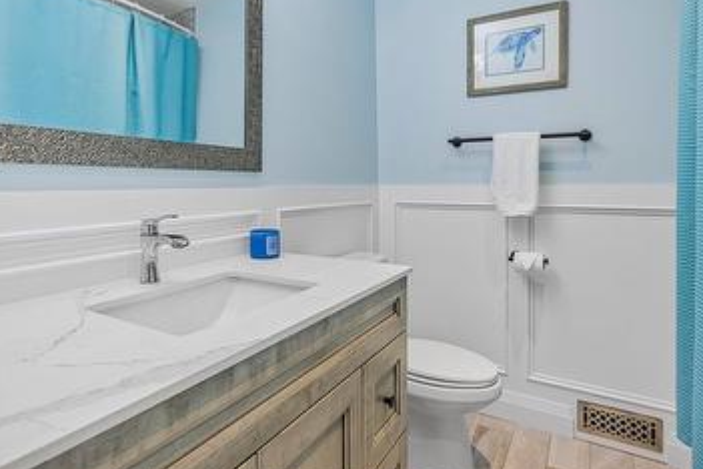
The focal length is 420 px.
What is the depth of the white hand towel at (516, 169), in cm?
181.7
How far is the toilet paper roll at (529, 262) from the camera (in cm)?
179.5
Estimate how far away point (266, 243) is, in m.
1.351
